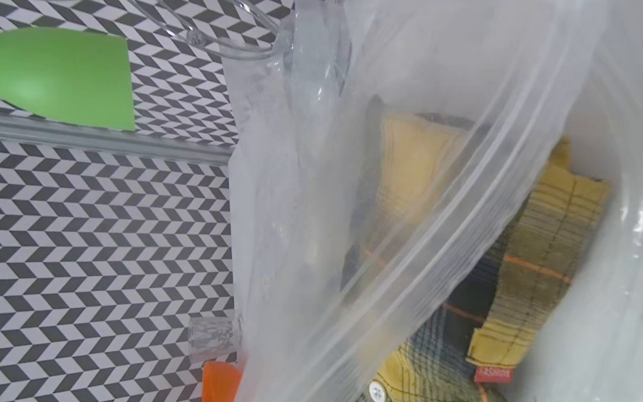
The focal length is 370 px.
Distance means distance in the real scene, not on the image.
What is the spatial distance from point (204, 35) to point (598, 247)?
0.55 m

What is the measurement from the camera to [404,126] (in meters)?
0.21

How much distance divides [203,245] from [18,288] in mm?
271

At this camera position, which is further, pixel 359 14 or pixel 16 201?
pixel 16 201

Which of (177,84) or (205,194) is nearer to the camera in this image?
(177,84)

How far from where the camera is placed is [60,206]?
0.75 meters

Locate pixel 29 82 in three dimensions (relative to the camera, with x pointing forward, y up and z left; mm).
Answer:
(384, 92, 239)

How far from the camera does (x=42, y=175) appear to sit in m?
0.76

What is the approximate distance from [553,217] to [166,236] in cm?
77.6

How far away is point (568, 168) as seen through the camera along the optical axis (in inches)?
5.70

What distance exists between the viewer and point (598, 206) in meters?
0.13

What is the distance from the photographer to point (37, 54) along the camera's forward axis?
0.38m

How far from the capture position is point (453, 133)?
0.594 feet

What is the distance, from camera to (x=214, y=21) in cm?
53.5

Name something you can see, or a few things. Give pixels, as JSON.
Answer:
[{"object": "zip strip", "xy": [484, 183]}]

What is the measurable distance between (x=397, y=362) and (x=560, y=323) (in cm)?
8.1

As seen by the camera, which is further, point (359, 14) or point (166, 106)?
point (166, 106)

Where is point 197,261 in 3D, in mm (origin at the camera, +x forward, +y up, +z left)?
(819, -117, 238)
